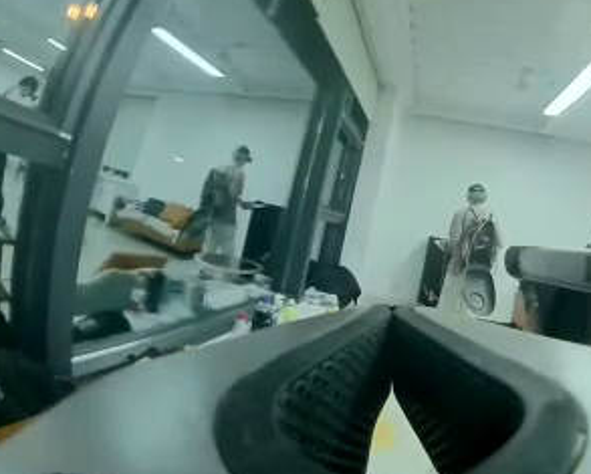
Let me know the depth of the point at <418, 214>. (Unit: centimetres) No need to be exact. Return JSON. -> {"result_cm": 359}
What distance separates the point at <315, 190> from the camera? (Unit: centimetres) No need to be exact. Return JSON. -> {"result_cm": 228}
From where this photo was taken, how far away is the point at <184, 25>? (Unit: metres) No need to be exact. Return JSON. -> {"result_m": 3.26}
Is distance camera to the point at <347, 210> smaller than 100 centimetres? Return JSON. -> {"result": false}
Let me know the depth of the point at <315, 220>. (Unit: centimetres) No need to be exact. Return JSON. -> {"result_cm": 231}
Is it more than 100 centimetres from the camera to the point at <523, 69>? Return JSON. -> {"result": true}
